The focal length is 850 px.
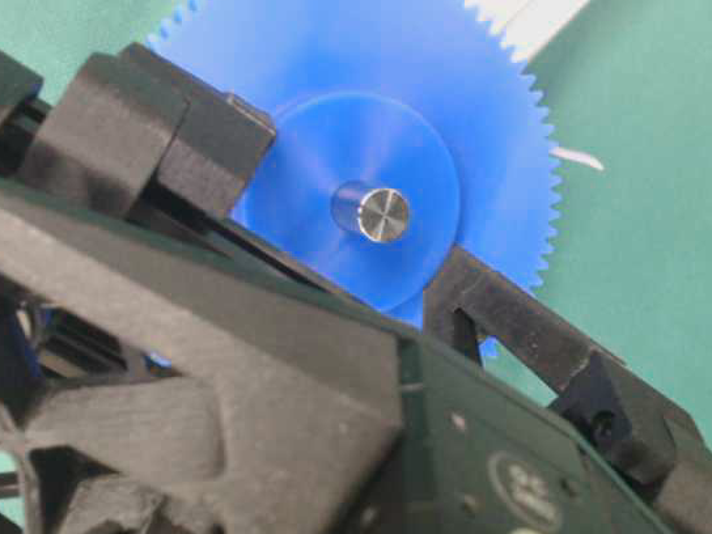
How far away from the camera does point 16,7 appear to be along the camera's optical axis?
0.242 m

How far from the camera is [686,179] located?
0.250 meters

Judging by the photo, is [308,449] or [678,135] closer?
[308,449]

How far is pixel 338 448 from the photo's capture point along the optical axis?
0.088 m

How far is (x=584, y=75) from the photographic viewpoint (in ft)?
0.814

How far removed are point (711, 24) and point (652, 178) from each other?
0.046 m

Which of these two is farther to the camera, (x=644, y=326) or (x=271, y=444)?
(x=644, y=326)

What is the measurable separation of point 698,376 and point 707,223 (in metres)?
0.046

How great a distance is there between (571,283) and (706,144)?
55 millimetres

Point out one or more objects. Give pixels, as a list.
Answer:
- raised hub [352, 148]
- steel shaft [381, 212]

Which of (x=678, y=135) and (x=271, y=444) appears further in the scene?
(x=678, y=135)

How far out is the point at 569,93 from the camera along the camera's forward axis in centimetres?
25.0

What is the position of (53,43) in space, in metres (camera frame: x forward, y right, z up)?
(0.242, -0.087, 0.064)

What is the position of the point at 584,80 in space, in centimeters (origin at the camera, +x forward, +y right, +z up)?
(24.8, 6.6, 5.4)

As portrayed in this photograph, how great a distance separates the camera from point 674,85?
0.808 ft

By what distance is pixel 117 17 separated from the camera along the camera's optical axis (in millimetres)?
240

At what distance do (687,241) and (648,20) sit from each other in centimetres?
6.5

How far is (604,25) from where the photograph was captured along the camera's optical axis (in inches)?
9.66
